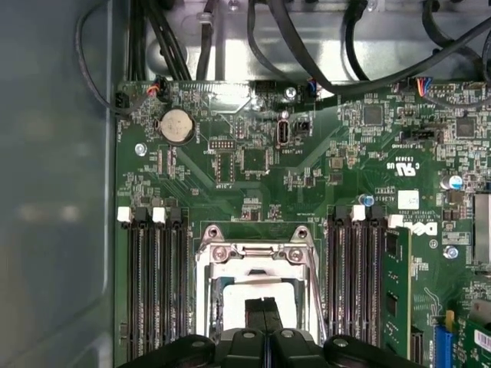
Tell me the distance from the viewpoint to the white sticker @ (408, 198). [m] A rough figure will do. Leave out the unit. 0.19
